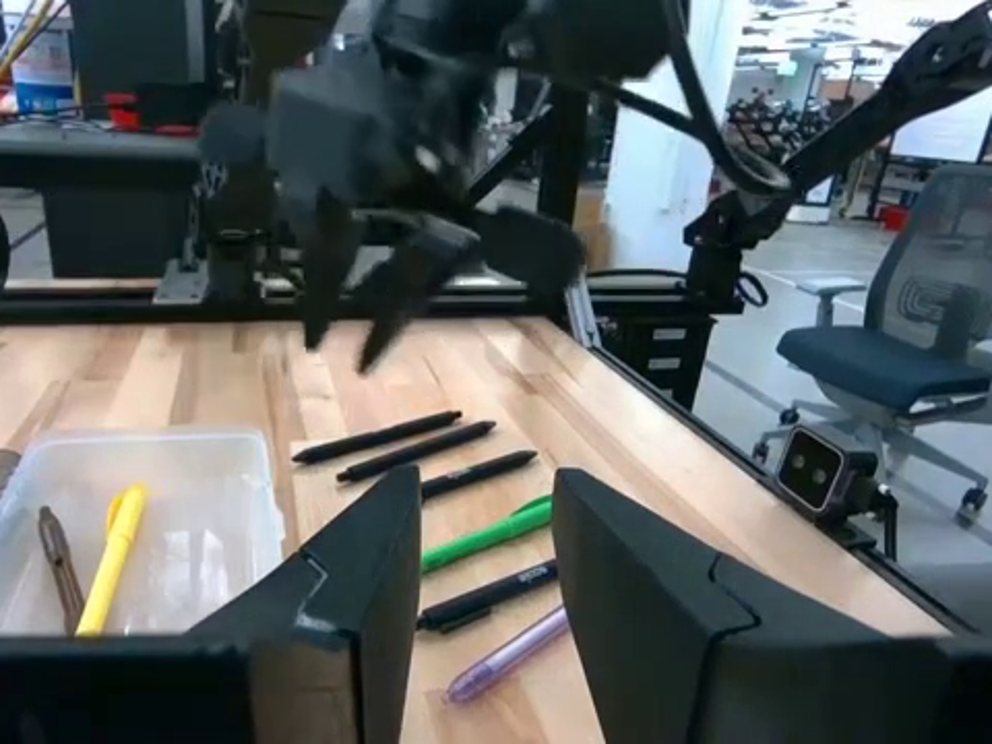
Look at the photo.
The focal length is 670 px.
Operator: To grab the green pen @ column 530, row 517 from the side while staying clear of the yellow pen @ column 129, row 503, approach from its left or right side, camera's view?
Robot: right
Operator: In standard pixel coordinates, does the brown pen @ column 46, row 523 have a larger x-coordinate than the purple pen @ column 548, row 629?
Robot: no
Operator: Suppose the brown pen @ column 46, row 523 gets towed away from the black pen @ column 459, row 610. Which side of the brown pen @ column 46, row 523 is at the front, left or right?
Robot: left
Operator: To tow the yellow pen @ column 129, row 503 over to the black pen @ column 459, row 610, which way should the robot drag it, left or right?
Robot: right
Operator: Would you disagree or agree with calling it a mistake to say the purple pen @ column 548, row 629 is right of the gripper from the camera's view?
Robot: disagree
